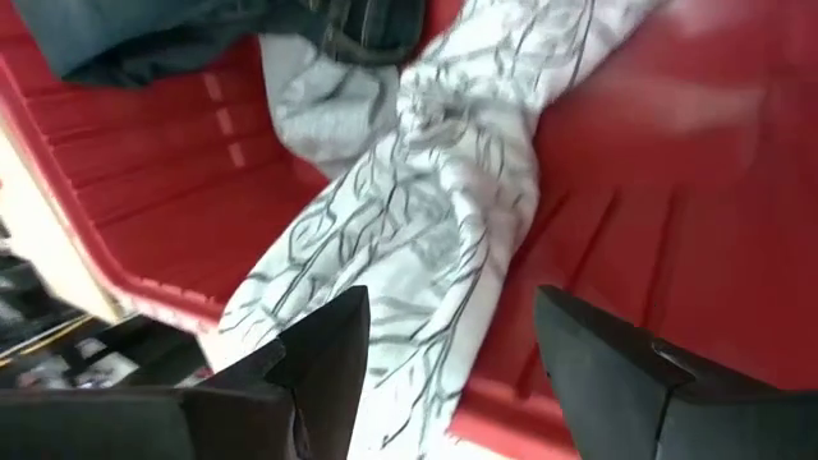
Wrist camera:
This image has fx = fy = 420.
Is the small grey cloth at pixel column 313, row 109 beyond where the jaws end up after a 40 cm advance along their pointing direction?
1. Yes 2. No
2. No
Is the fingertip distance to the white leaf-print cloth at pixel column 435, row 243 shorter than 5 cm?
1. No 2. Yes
1. No
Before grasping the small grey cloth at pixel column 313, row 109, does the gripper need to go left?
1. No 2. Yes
2. Yes
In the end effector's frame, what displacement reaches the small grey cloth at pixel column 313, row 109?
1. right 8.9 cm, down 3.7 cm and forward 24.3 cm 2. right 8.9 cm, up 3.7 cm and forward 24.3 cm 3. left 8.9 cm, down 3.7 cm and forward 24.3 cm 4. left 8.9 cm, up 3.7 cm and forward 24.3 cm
4. left 8.9 cm, up 3.7 cm and forward 24.3 cm
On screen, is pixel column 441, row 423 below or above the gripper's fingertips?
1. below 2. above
1. below
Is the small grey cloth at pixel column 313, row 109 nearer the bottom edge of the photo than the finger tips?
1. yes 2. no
2. no
